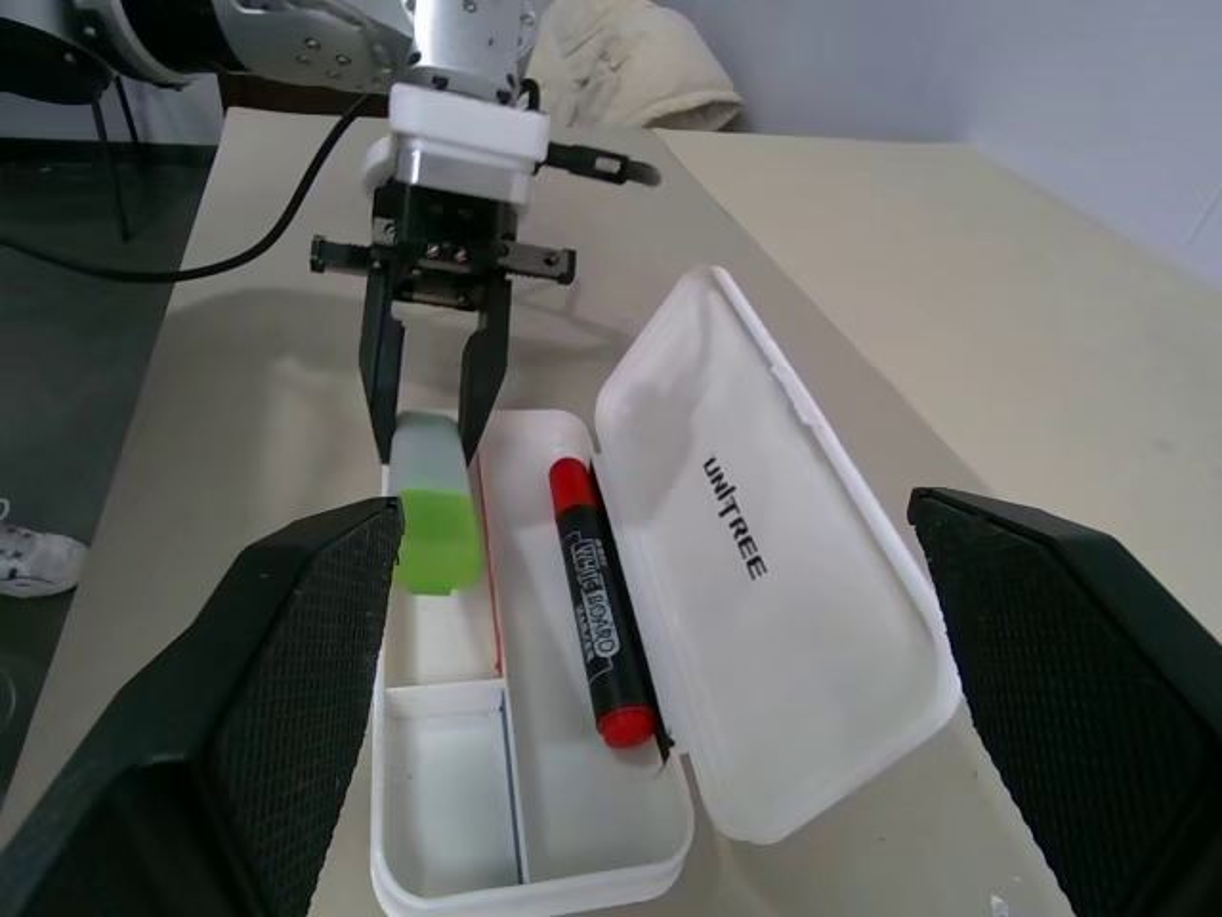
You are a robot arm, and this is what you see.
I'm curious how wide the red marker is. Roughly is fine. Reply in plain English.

Width-wise, the red marker comes in at 17 mm.

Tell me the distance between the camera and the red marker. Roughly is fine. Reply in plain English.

The red marker is at a depth of 224 mm.

